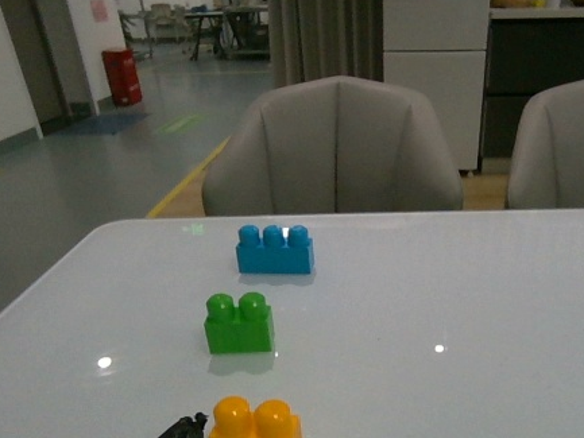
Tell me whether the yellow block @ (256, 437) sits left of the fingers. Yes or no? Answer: Yes
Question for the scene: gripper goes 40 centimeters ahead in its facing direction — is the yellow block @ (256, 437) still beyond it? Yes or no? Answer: No
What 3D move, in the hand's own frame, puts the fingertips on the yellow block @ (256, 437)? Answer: 8.4 centimeters left / 21.8 centimeters down / 21.2 centimeters forward
